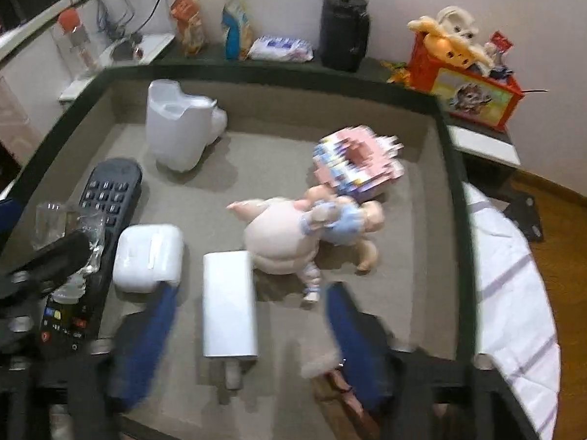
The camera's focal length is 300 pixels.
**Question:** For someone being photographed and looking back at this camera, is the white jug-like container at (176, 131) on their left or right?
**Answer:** right

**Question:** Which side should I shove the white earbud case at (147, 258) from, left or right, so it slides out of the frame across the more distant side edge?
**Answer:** left

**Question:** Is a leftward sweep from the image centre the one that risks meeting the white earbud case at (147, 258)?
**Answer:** yes

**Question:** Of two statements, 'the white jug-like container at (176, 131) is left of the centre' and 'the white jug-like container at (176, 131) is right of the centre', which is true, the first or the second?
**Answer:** the first

